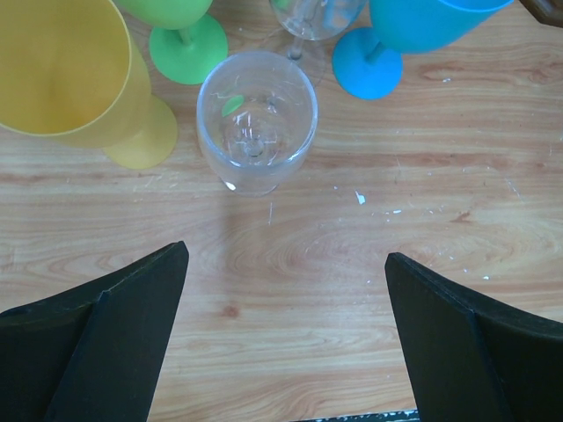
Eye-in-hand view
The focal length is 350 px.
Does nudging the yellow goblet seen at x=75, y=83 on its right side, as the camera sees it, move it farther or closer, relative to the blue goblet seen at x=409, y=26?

farther

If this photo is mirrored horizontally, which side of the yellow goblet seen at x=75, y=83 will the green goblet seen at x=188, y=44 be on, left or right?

left

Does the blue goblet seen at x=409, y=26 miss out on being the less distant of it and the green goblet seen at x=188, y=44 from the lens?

no

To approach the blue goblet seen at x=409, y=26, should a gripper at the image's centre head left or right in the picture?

right

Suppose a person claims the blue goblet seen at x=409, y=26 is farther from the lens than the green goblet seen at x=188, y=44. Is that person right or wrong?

wrong

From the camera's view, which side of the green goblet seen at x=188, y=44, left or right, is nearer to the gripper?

right

